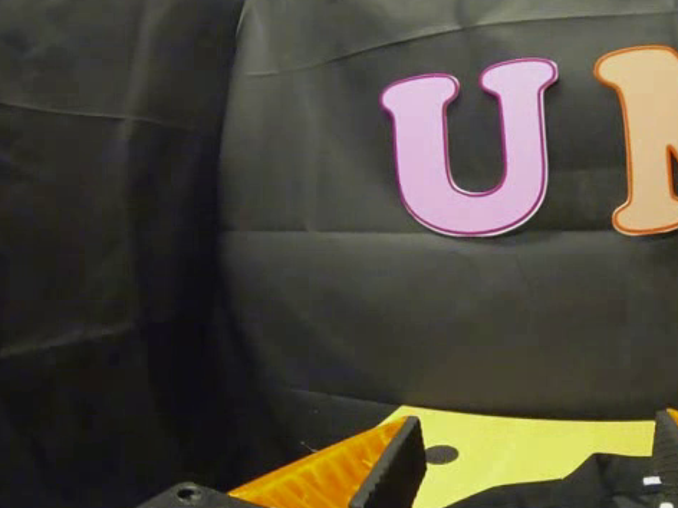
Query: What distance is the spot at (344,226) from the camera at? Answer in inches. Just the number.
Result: 30.4
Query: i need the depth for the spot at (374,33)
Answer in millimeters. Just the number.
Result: 725
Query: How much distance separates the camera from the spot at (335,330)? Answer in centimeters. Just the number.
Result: 81.1
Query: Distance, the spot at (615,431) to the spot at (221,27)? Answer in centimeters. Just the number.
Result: 112.8
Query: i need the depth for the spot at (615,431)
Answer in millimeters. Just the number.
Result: 508
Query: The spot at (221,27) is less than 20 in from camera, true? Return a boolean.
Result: false
